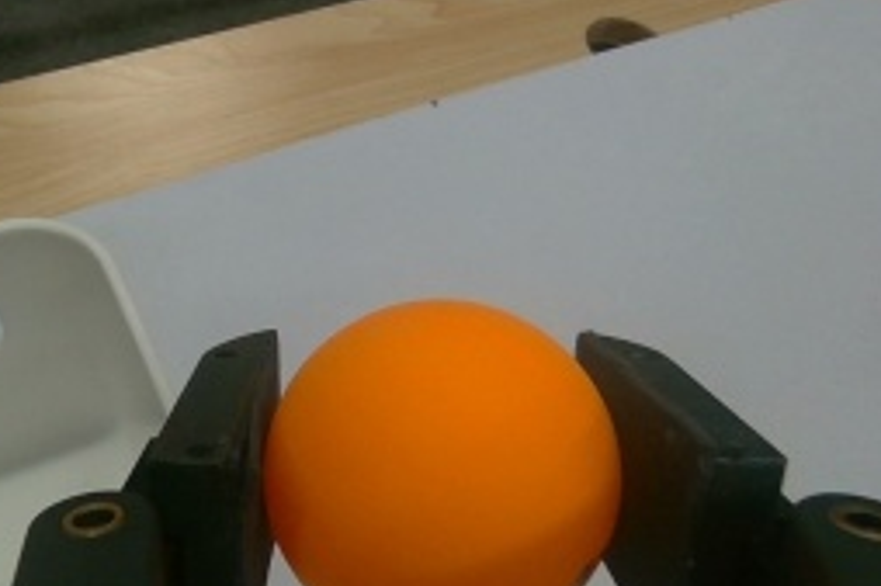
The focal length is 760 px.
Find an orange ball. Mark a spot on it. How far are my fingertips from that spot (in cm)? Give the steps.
Where the fingertips would meet: pixel (417, 398), depth ≈ 11.2 cm
Orange ball: pixel (445, 459), depth ≈ 7.8 cm
Ahead = object depth - fingertip depth = 7.8 - 11.2 = -3.4 cm
Right of the fingertips ≈ 0.0 cm
Down from the fingertips ≈ 0.6 cm
Distance = √(ahead² + right² + down²) = √((-3.4)² + 0.0² + 0.6²) = 3.5 cm
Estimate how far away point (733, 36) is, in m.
0.410
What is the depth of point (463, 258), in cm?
31.4
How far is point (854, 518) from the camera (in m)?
0.071
